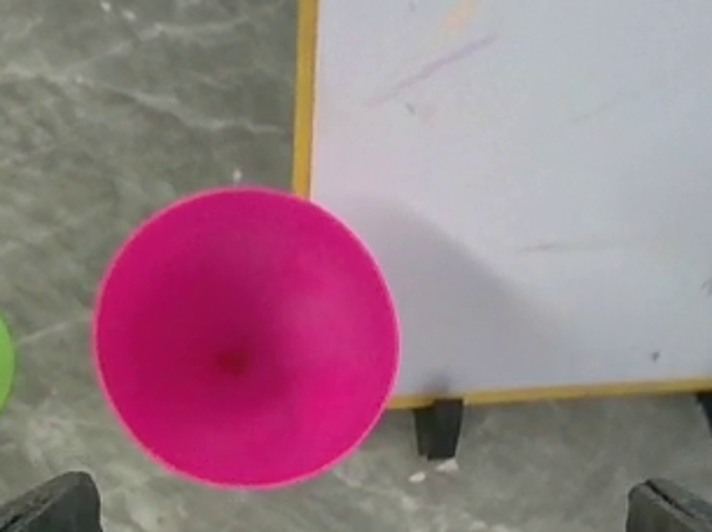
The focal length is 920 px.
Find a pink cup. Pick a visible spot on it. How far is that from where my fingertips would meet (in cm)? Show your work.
Where the fingertips would meet: pixel (379, 486), depth ≈ 14.9 cm
Pink cup: pixel (248, 332), depth ≈ 35.1 cm
Ahead = object depth − fingertip depth = 35.1 − 14.9 = 20.2 cm
Right of the fingertips ≈ -5.4 cm
Down from the fingertips ≈ -3.6 cm
Total distance = √(ahead² + right² + down²) = √(20.2² + (-5.4)² + (-3.6)²) = 21.2 cm
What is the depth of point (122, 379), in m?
0.262
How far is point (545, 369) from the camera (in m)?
0.410
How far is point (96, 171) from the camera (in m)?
0.401
